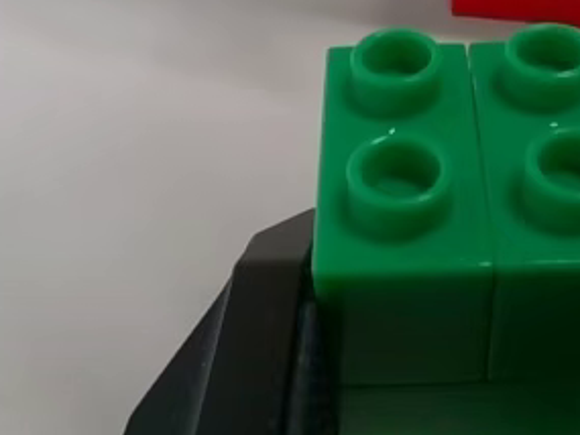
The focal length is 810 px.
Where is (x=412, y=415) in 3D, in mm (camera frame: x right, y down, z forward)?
(14, 22, 89)

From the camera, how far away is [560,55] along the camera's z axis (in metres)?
0.086

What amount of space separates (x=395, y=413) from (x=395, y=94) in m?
0.035

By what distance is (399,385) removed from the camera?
0.274 feet

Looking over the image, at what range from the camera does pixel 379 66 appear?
3.48 inches

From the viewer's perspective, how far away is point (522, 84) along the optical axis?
81 mm

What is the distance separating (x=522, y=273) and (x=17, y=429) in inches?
2.77

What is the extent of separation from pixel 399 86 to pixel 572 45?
0.068 feet

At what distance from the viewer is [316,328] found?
75mm

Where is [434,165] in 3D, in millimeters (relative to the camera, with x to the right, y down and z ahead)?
(14, -5, 75)

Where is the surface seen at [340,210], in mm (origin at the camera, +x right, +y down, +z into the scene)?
(5, -1, 76)

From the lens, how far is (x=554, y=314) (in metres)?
0.072

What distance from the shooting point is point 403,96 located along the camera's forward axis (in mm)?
82

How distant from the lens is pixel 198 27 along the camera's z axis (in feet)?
0.517

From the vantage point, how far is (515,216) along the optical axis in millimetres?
72

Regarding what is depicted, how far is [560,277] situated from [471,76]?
0.091 ft
